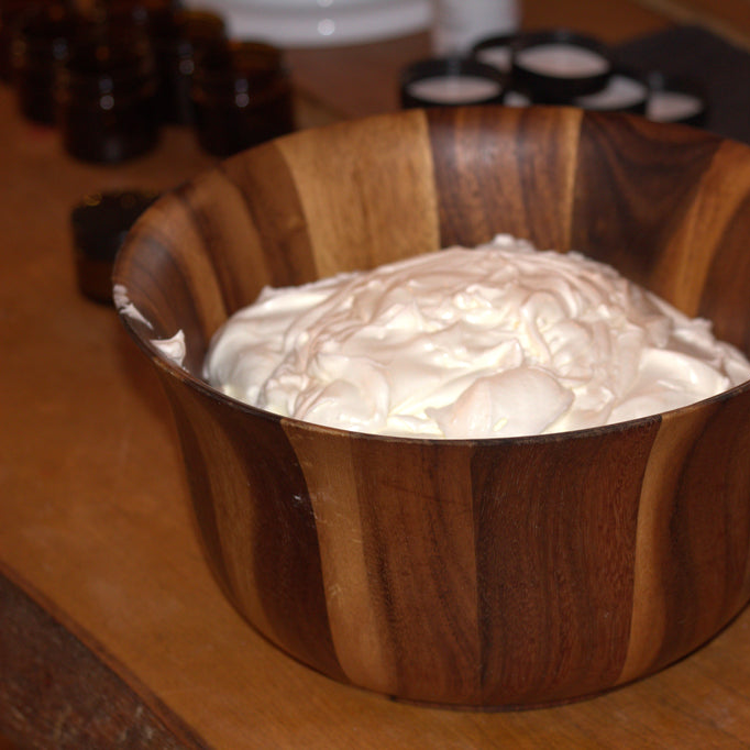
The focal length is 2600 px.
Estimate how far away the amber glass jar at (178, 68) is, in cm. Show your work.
Edges: (187, 8), (187, 125)
Actual size ~ 6.1 cm
Apparent size = 125 - 8 = 117 px
Depth = focal length * actual size / apparent size = 2600 * 6.1 / 117 = 135.6 cm
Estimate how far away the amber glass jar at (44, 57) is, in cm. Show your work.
Edges: (58, 2), (29, 121)
Actual size ~ 6.5 cm
Apparent size = sqrt((58 - 29)**2 + (121 - 2)**2) = 122 px
Depth = focal length * actual size / apparent size = 2600 * 6.5 / 122 = 138.5 cm
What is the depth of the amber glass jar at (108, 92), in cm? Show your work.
Edges: (106, 35), (106, 165)
Actual size ~ 6.6 cm
Apparent size = 165 - 35 = 130 px
Depth = focal length * actual size / apparent size = 2600 * 6.6 / 130 = 132.0 cm
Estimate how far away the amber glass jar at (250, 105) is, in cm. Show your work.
Edges: (231, 40), (231, 156)
Actual size ~ 5.9 cm
Apparent size = 156 - 40 = 116 px
Depth = focal length * actual size / apparent size = 2600 * 5.9 / 116 = 132.2 cm
